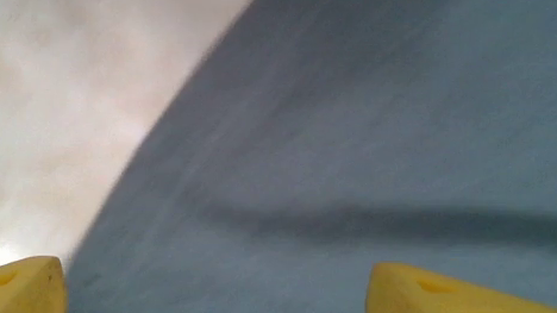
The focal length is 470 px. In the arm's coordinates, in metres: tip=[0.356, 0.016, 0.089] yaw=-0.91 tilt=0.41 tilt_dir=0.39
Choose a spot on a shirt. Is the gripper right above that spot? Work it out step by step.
Shirt: pixel (412, 119)
Going straight down, the gripper lands at: (193, 194)
Offset right in the picture ≈ 0.081 m
Offset up in the picture ≈ 0.027 m
Picture right, in the arm's axes = (cos(yaw), sin(yaw)) = (cos(-0.91), sin(-0.91)) = (0.614, -0.790)
Picture up, in the arm's axes = (-sin(yaw), cos(yaw)) = (0.790, 0.614)
Move = offset right × picture right + offset up × picture up = 0.081 × (0.614, -0.790) + 0.027 × (0.790, 0.614) = (0.071, -0.047) m
Goal = tip + move = (0.356, 0.016) + (0.071, -0.047) = (0.427, -0.031) m
Distance to move = √(0.071² + (-0.047)²) = 0.085 m
Lined up (within 0.02 m)? 0.085 ≥ 0.02, so no
